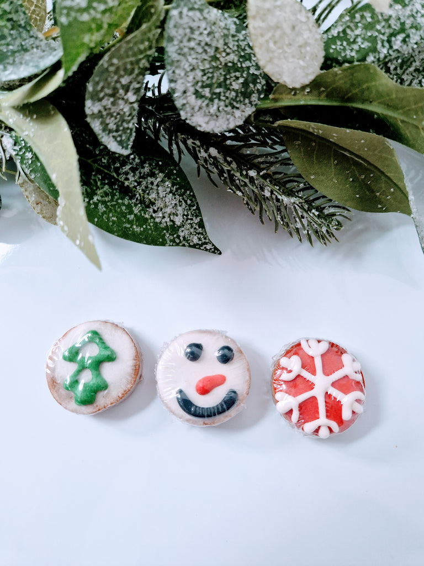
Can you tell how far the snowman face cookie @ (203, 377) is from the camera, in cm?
26.9 cm

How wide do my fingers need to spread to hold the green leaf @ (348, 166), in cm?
2.7 cm

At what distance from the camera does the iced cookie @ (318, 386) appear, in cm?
27.0 cm

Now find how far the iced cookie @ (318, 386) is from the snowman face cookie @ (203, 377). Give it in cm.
4.9 cm

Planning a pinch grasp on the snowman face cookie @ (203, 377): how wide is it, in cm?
4.0 cm

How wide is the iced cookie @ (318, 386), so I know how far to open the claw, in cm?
3.9 cm

